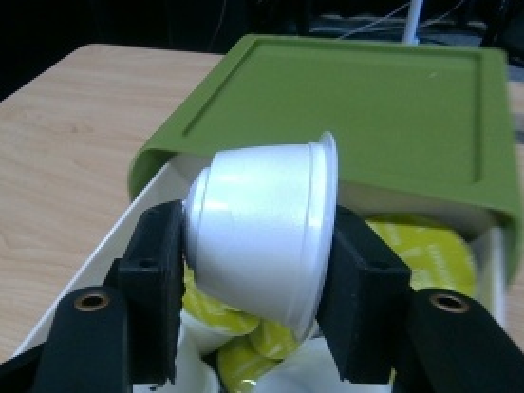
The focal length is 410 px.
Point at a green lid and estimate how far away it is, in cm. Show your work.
Pixel: (411, 101)
Endpoints: (188, 97), (515, 164)
Size in the image = sqrt((515 - 188)**2 + (164 - 97)**2) = 334 px
Physical size ~ 13.8 cm
Depth = focal length * physical size / size in the image = 410 * 13.8 / 334 = 16.9 cm
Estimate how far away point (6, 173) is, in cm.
40.2
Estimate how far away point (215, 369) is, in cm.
18.4
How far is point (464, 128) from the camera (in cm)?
16.7
